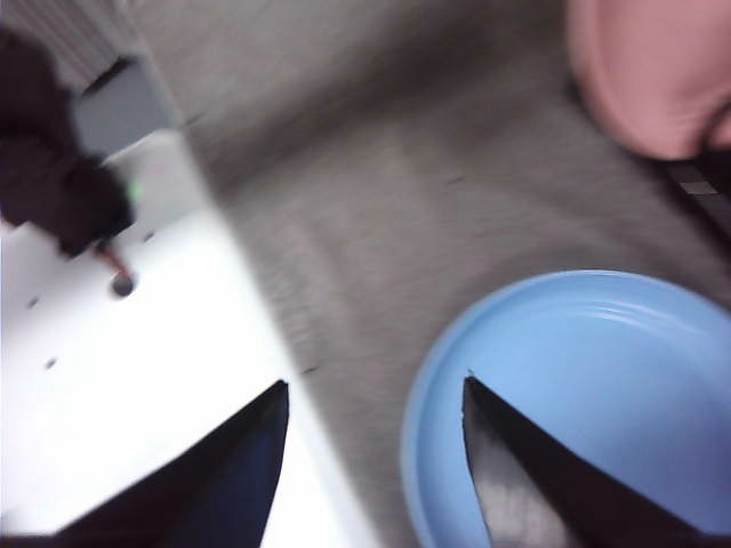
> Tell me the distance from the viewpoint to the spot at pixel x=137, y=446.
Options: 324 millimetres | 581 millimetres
324 millimetres
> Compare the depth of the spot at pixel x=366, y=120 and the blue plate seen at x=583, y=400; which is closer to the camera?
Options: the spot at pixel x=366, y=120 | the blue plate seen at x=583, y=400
the blue plate seen at x=583, y=400
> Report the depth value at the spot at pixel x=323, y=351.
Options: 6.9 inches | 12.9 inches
12.9 inches
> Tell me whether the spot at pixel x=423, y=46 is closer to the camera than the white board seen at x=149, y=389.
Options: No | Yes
No
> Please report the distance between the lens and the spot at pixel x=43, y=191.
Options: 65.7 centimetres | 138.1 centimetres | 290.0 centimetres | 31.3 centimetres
31.3 centimetres
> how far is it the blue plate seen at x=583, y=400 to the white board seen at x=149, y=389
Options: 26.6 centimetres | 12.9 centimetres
26.6 centimetres
